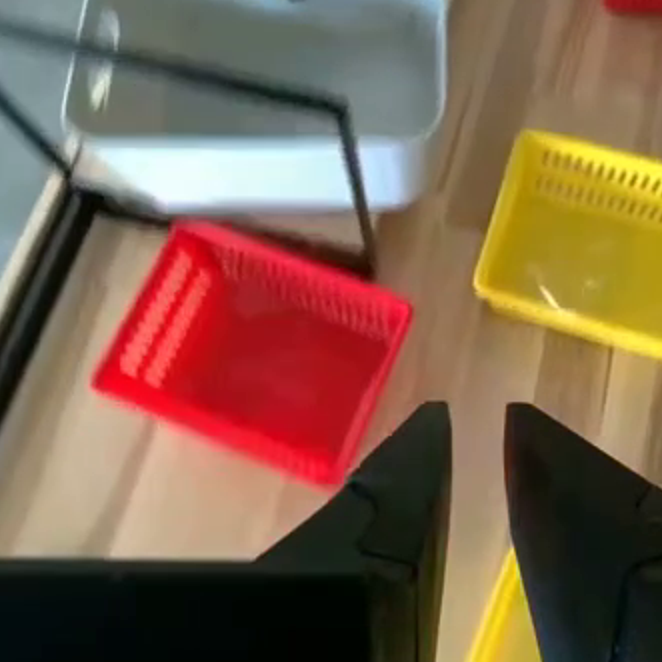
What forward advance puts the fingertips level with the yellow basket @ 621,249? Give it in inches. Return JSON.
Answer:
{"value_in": 12.8}
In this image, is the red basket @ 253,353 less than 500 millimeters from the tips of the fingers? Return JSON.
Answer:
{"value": true}
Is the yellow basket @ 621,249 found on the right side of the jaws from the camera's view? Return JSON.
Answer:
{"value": true}
